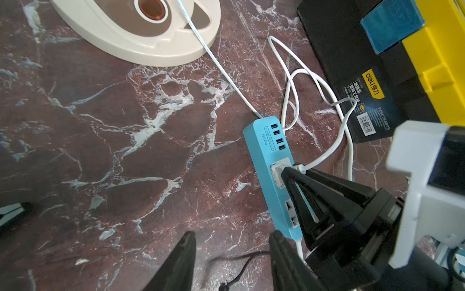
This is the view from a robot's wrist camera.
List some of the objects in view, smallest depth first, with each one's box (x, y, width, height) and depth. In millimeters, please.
- beige plastic appliance: [52, 0, 169, 66]; 202 mm
- blue power strip: [243, 116, 59, 124]; 227 mm

